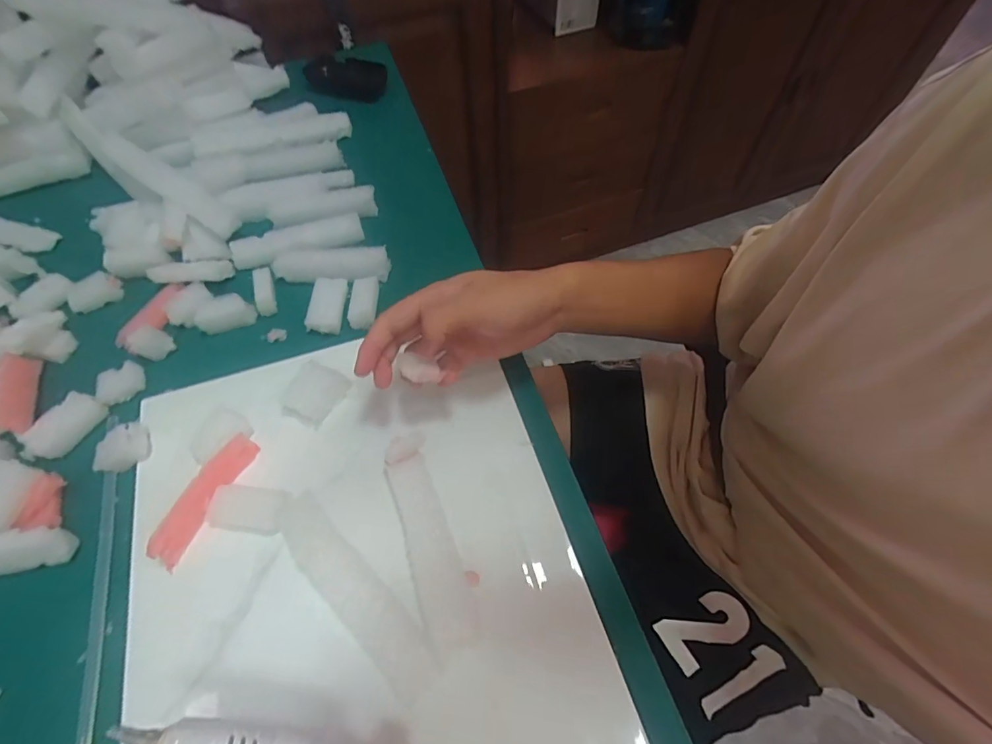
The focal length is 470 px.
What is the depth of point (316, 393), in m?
0.375
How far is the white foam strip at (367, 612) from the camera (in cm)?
31.2
